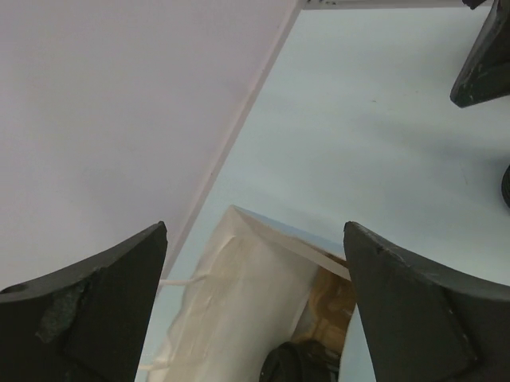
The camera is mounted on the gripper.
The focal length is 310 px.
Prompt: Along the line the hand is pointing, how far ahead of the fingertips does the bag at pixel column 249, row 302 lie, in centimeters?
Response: The bag at pixel column 249, row 302 is 3.2 centimeters ahead.

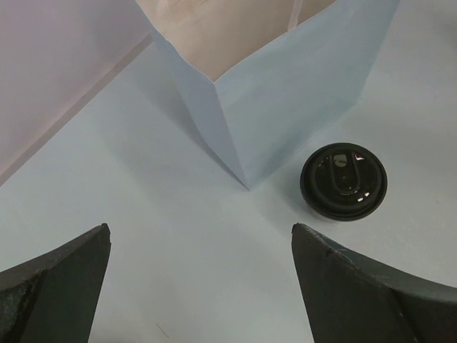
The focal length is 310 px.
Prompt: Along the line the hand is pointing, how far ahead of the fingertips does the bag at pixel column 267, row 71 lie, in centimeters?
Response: The bag at pixel column 267, row 71 is 14.6 centimeters ahead.

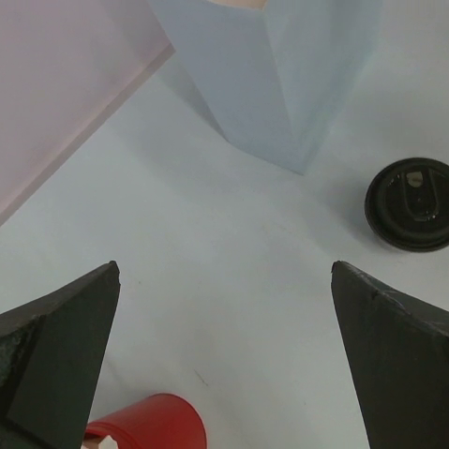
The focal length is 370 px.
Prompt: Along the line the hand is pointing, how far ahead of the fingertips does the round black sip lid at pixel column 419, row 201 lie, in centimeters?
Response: The round black sip lid at pixel column 419, row 201 is 14.4 centimeters ahead.

